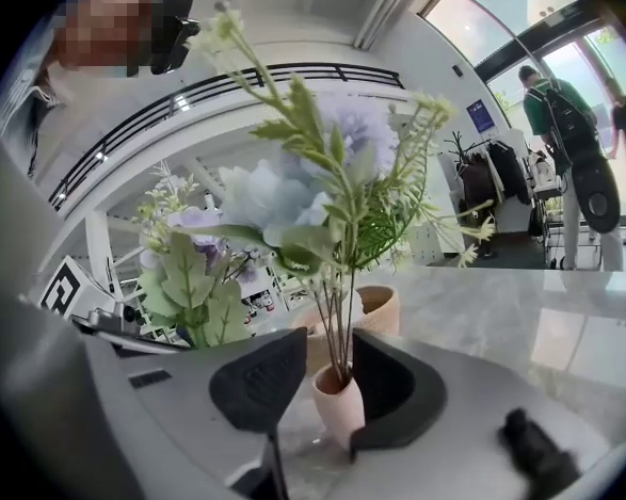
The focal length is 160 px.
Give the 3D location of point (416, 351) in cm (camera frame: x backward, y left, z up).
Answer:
(-5.9, -4.7, -4.8)

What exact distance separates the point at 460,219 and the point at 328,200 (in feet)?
9.64

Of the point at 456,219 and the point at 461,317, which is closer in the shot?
the point at 461,317

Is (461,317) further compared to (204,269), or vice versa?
(461,317)

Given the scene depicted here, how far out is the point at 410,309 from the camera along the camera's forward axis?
330 millimetres

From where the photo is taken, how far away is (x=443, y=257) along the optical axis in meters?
2.50

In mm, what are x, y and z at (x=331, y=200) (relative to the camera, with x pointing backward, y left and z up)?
(-86, -10, 27)

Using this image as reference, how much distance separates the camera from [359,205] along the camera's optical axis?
3.38 inches

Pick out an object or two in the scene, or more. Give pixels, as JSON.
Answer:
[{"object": "small pink vase", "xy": [338, 404]}]

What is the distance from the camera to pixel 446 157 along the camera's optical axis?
1.95m

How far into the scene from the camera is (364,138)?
8.1 cm

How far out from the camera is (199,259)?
123mm

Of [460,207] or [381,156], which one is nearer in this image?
[381,156]

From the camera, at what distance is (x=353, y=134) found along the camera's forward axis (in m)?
0.08

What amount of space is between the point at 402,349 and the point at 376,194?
0.286 ft

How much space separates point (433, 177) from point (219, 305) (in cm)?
319.0

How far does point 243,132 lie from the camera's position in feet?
5.03

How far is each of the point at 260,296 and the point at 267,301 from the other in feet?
0.30
